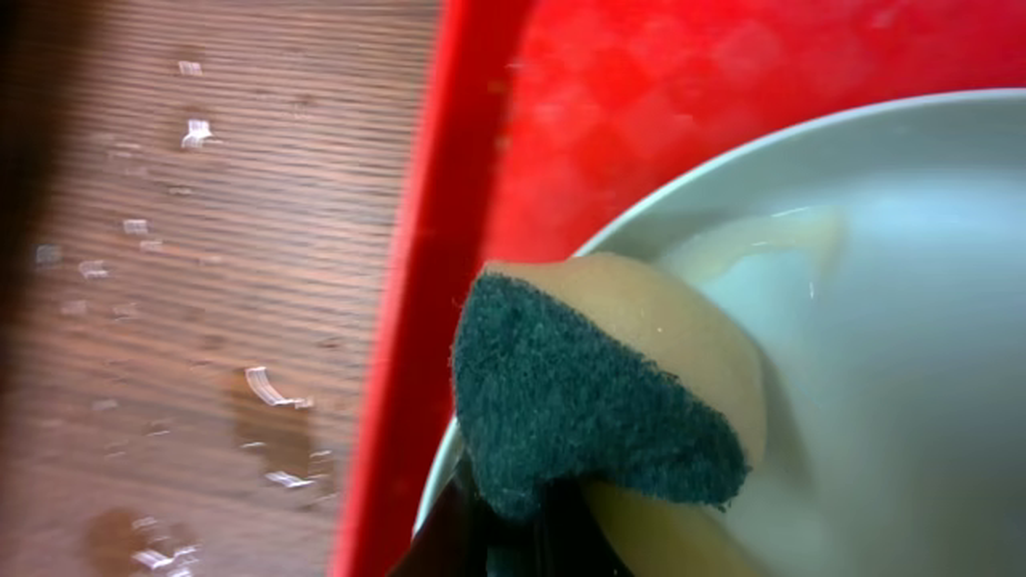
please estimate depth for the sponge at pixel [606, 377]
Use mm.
Maybe 76 mm.
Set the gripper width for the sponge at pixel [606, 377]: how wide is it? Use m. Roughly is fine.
Probably around 0.04 m.
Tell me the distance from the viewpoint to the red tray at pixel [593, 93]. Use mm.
Around 115 mm.
